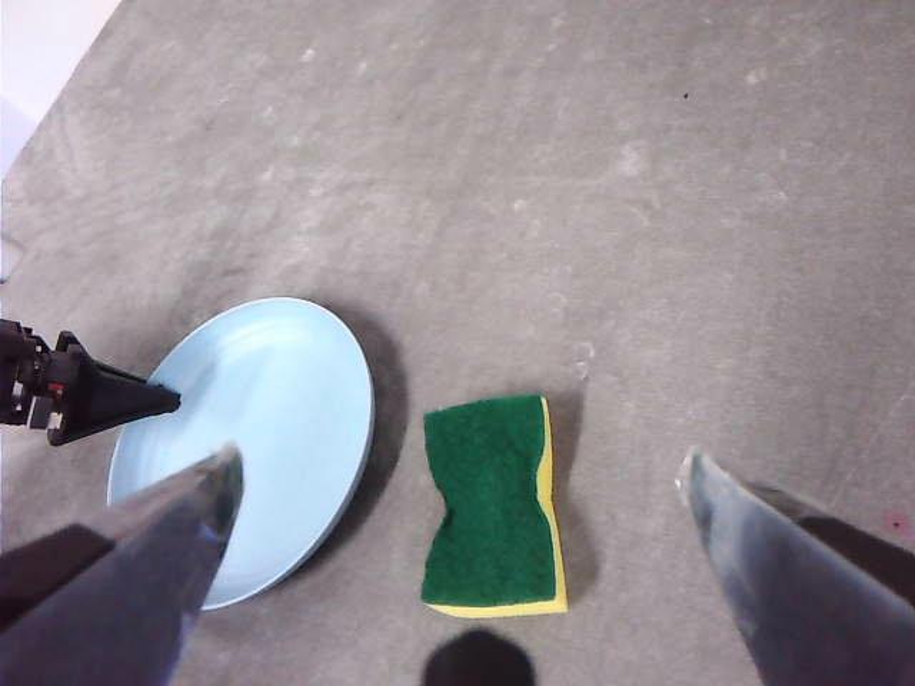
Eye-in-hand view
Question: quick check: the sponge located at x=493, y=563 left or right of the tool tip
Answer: The sponge located at x=493, y=563? right.

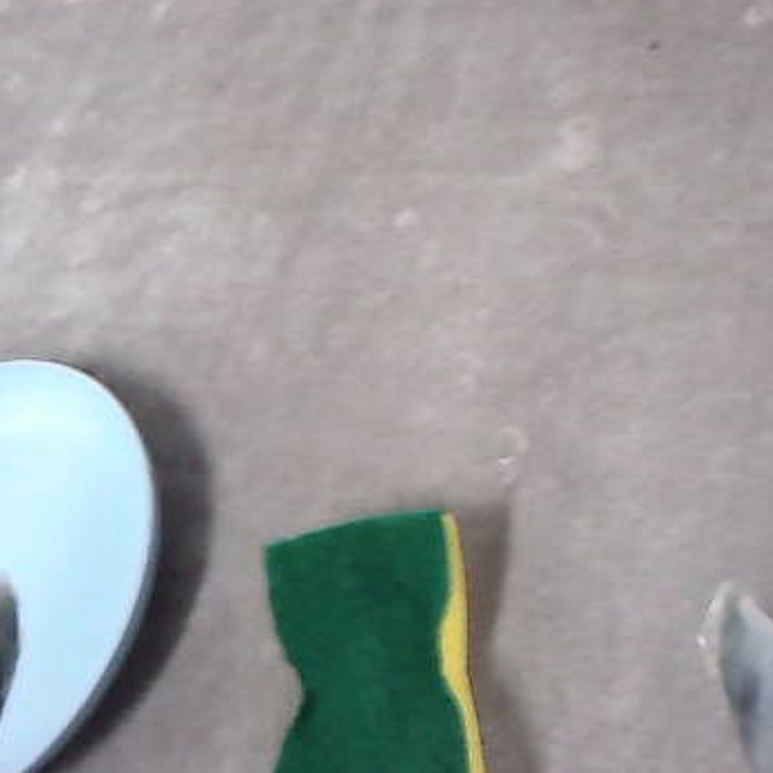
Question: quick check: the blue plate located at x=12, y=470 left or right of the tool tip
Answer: The blue plate located at x=12, y=470? left.

